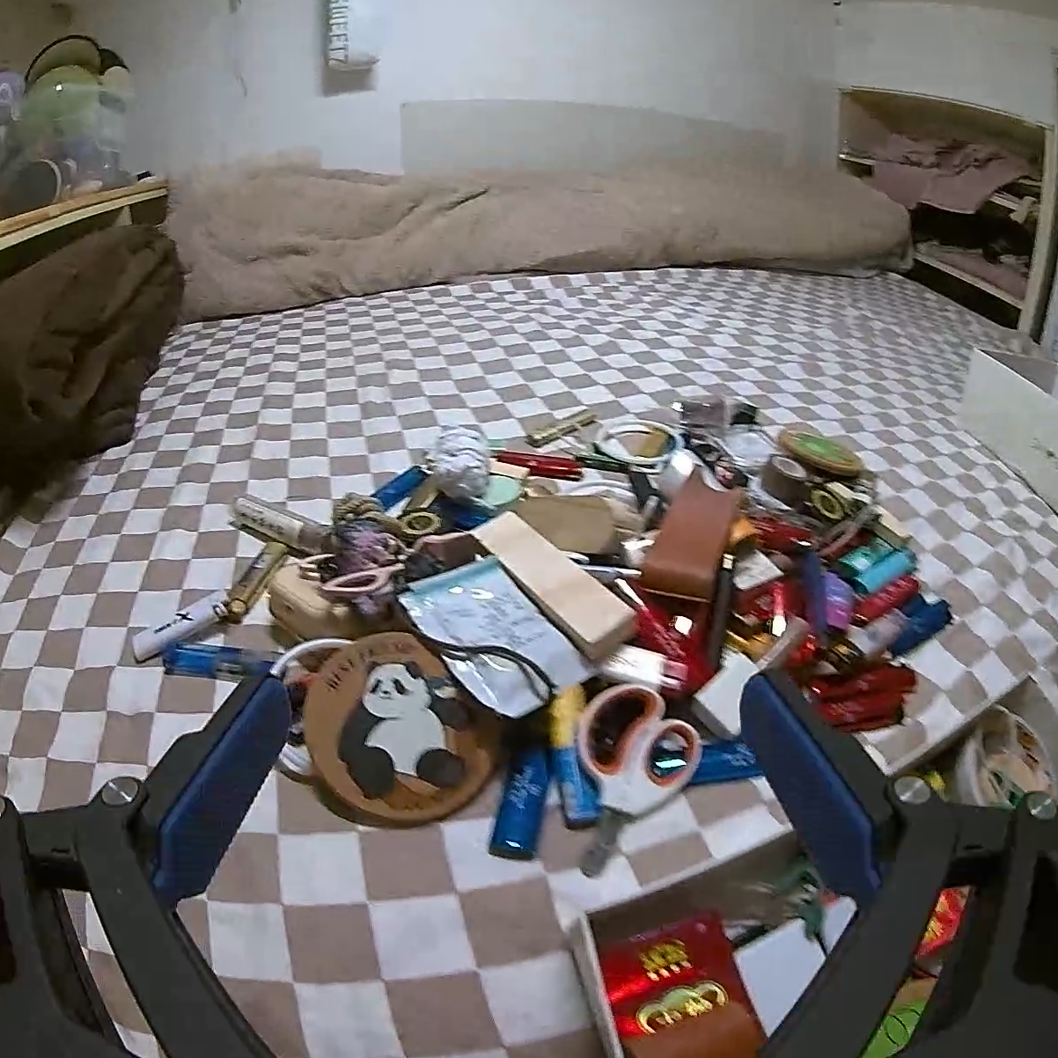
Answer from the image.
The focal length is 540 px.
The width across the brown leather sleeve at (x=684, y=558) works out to 0.044 m.
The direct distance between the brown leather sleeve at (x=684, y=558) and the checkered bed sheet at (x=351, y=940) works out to 0.278 m.
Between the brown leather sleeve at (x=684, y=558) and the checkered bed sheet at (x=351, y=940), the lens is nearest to the checkered bed sheet.
